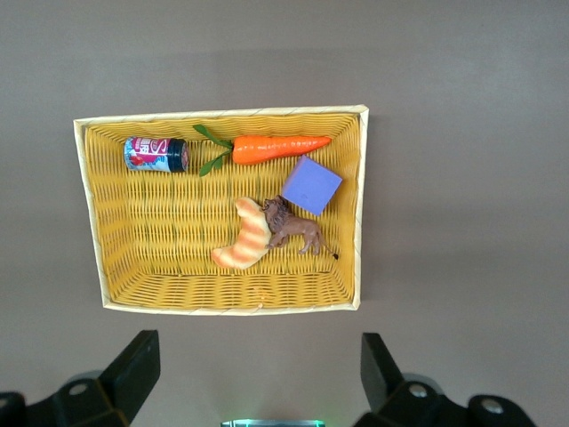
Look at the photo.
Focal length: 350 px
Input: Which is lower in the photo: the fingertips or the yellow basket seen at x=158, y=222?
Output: the fingertips
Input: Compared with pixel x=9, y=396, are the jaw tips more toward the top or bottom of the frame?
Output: top
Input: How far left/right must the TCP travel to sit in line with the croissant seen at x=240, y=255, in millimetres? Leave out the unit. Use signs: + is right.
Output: -56
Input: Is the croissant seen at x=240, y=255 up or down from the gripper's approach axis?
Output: down
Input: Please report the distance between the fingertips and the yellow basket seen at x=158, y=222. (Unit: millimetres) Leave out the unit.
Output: 429
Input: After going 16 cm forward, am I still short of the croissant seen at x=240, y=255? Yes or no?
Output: yes
